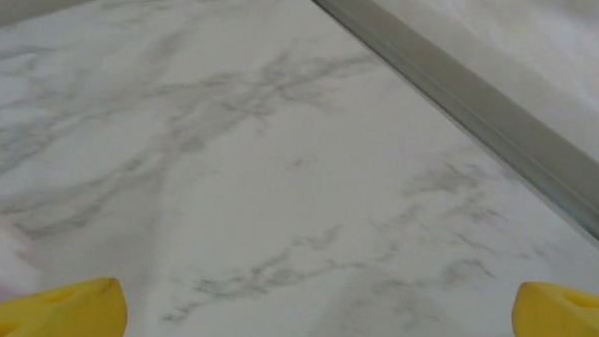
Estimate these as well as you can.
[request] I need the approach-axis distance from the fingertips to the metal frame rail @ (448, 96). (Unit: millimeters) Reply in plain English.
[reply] The axial distance from the jaws to the metal frame rail @ (448, 96) is 215 mm.
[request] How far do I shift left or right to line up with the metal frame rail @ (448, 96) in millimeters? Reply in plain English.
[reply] The sideways correction needed to align the end effector with the metal frame rail @ (448, 96) is 95 mm to the right.
